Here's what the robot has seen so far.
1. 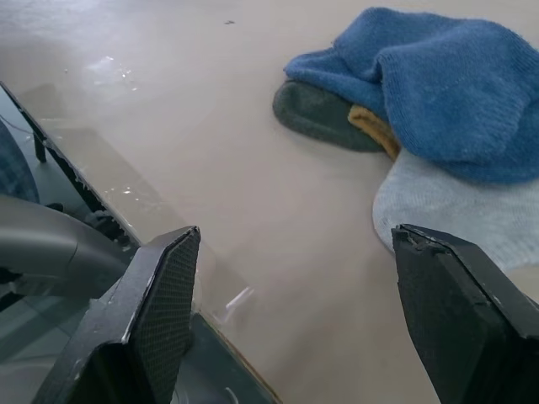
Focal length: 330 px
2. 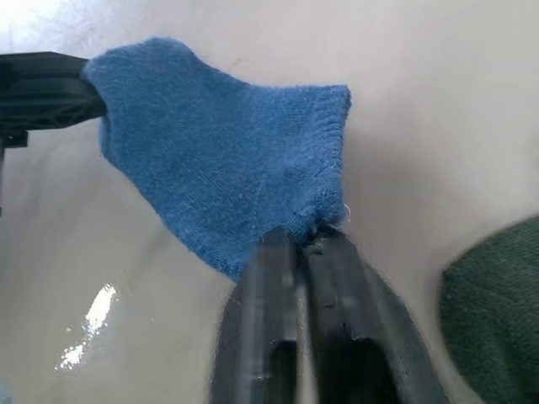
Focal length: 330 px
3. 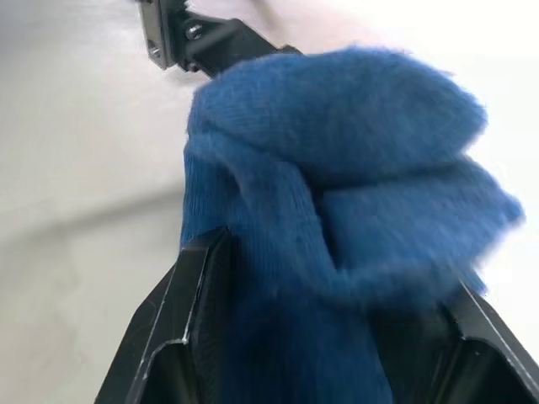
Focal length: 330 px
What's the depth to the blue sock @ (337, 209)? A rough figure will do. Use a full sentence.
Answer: From the viewpoint of this photo, the blue sock @ (337, 209) is 7 cm away.
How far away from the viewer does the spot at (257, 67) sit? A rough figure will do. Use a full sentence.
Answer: In camera coordinates, the spot at (257, 67) has a depth of 7 cm.
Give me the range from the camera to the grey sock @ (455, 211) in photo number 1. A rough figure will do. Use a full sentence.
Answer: The grey sock @ (455, 211) in photo number 1 appears at a camera distance of 14 cm.
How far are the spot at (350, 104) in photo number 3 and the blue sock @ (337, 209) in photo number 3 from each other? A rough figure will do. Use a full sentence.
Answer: The segment joining the spot at (350, 104) in photo number 3 and the blue sock @ (337, 209) in photo number 3 has a length of 2 cm.
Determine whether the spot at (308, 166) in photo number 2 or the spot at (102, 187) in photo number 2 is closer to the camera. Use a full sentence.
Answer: Comparing the spot at (308, 166) in photo number 2 with the spot at (102, 187) in photo number 2, the nearer to the camera is the spot at (308, 166) in photo number 2.
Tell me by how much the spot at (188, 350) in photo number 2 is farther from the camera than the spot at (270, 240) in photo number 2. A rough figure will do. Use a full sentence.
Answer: How much farther the spot at (188, 350) in photo number 2 is than the spot at (270, 240) in photo number 2 from the camera: 7 cm.
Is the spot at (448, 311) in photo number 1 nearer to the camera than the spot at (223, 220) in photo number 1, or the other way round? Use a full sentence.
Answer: Out of the spot at (223, 220) in photo number 1 and the spot at (448, 311) in photo number 1, closest to the camera is the spot at (448, 311) in photo number 1.
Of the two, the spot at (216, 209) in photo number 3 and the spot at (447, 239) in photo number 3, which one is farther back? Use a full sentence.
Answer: Between the spot at (216, 209) in photo number 3 and the spot at (447, 239) in photo number 3, the more distant from the lens is the spot at (216, 209) in photo number 3.
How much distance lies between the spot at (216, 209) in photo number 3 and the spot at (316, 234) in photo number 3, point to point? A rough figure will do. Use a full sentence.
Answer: The distance from the spot at (216, 209) in photo number 3 to the spot at (316, 234) in photo number 3 is 3 cm.
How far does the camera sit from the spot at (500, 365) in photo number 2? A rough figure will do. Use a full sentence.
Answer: From where the picture was taken, the spot at (500, 365) in photo number 2 is about 11 cm away.
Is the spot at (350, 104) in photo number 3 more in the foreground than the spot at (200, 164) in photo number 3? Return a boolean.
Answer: True
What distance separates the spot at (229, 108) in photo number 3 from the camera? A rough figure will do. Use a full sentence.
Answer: The range from the camera to the spot at (229, 108) in photo number 3 is 8 cm.
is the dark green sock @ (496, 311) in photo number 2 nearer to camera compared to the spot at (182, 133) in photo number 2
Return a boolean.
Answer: True
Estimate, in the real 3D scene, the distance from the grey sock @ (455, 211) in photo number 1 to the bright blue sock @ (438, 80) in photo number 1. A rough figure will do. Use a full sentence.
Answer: A string stretched from the grey sock @ (455, 211) in photo number 1 to the bright blue sock @ (438, 80) in photo number 1 would measure 6 cm.
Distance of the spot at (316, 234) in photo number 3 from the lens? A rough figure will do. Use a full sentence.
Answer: From the lens, the spot at (316, 234) in photo number 3 is about 7 cm away.
